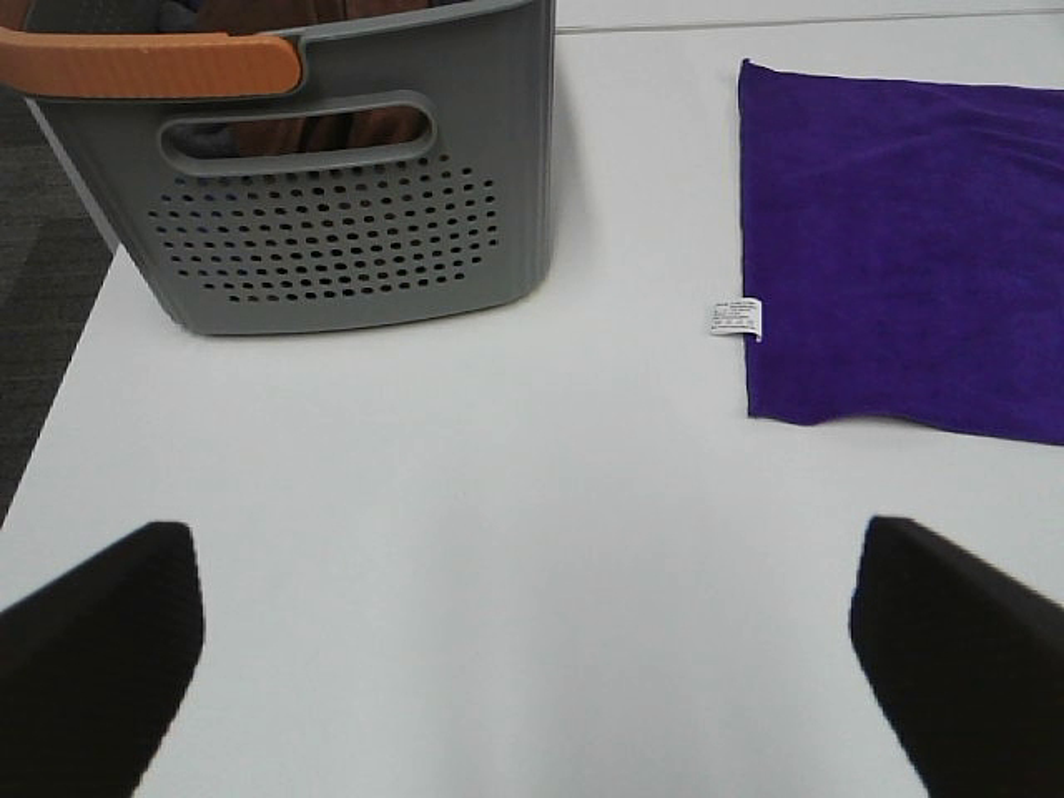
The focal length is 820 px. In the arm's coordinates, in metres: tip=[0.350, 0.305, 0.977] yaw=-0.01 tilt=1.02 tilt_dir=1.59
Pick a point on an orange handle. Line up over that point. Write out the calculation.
Orange handle: pixel (150, 64)
Spot straight below the gripper: below the image
Offset right in the image ≈ -0.153 m
Offset up in the image ≈ 0.249 m
Image right, in the arm's axes = (cos(yaw), sin(yaw)) = (cos(-0.01), sin(-0.01)) = (1.000, -0.010)
Image up, in the arm's axes = (-sin(yaw), cos(yaw)) = (0.010, 1.000)
Move = offset right × image right + offset up × image up = -0.153 × (1.000, -0.010) + 0.249 × (0.010, 1.000) = (-0.151, 0.251) m
Target = tip + move = (0.350, 0.305) + (-0.151, 0.251) = (0.199, 0.556) m
Distance to move = √((-0.151)² + 0.251²) = 0.293 m
Already lined up (within 0.02 m)? 0.293 ≥ 0.02, so no
